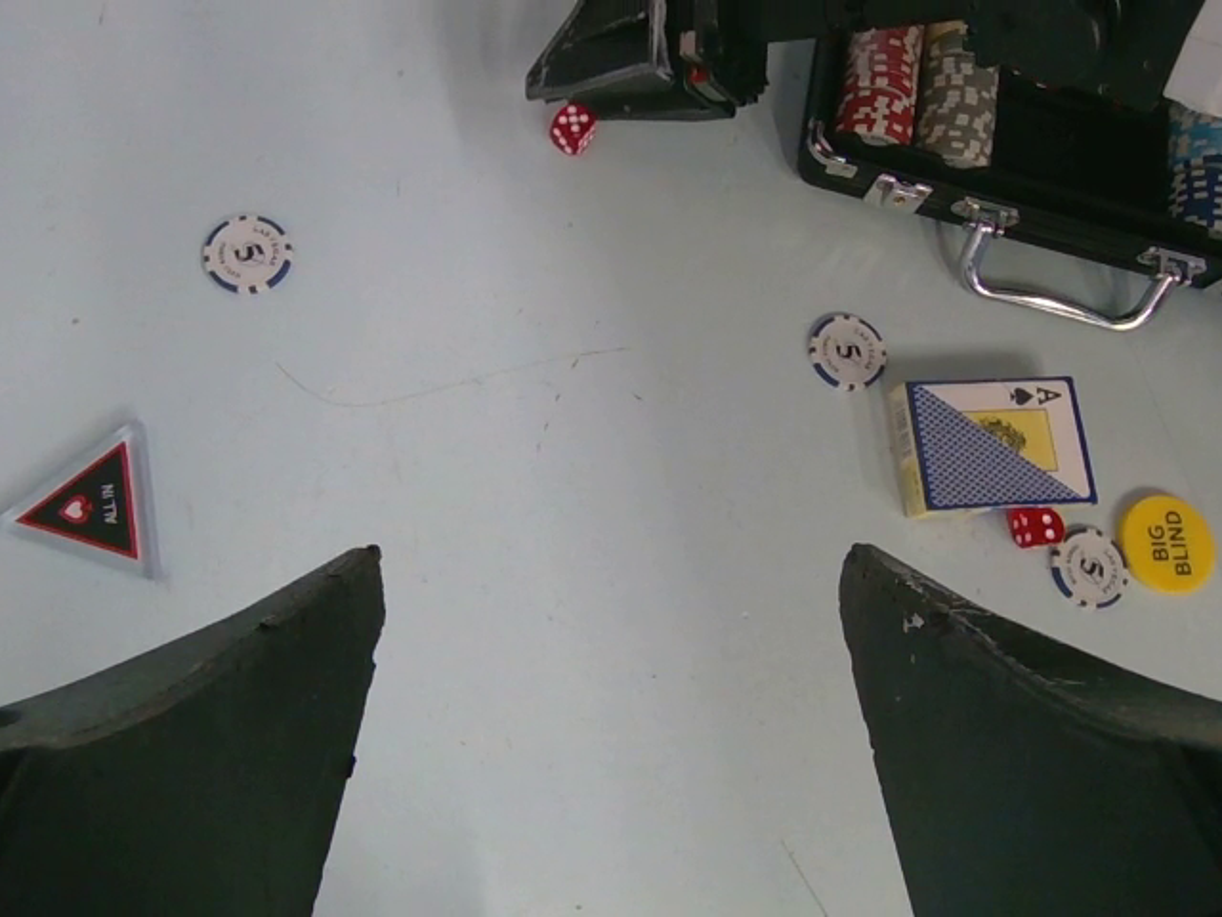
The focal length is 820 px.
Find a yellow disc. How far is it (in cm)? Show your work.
Position in the image: (1163, 539)
Opposite edges: (1143, 498), (1191, 593)
Size in the image = √((1191 - 1143)² + (593 - 498)²) = 106 px
Real size ≈ 5.2 cm
Depth = focal length × real size / size in the image = 820 × 5.2 / 106 = 40.2 cm
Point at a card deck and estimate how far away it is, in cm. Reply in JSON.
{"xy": [997, 444], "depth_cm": 39.6}
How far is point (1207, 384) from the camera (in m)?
0.444
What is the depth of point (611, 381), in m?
0.401
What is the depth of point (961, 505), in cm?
38.5
